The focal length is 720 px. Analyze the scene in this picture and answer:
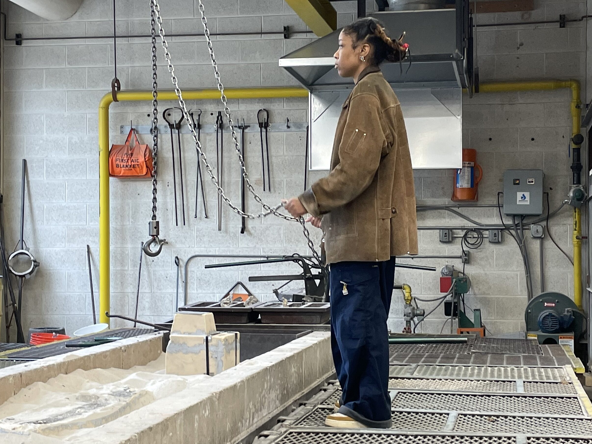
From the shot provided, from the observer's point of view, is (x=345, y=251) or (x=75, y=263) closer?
(x=345, y=251)

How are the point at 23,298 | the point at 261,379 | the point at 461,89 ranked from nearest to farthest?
the point at 261,379 < the point at 461,89 < the point at 23,298

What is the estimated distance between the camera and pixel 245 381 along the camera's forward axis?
92.6 inches

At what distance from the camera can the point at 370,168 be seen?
2.31m

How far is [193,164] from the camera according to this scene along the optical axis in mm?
6716

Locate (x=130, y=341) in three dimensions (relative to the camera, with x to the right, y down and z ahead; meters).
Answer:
(-0.84, 0.61, 3.66)

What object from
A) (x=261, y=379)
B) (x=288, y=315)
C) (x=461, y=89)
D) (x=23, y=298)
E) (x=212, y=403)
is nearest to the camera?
(x=212, y=403)

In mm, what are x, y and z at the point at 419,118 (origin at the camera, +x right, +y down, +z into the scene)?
(1025, -856, 5925)

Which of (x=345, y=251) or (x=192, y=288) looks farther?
(x=192, y=288)

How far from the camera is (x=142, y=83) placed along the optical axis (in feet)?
22.4

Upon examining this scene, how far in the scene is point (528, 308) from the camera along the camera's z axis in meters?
5.38

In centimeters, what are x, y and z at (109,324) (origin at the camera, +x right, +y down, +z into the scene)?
(-179, 99, 688)

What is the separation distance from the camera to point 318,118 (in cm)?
620

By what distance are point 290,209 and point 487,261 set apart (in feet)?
13.9

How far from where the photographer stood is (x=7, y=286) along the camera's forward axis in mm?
6860

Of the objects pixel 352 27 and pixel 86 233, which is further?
pixel 86 233

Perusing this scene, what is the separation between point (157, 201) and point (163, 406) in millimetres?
4960

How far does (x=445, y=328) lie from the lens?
6.35 metres

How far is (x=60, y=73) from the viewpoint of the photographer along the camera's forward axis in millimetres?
6955

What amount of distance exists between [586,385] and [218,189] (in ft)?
9.47

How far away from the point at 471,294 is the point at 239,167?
93.8 inches

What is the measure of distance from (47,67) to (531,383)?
18.4 ft

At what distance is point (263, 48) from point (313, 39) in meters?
0.47
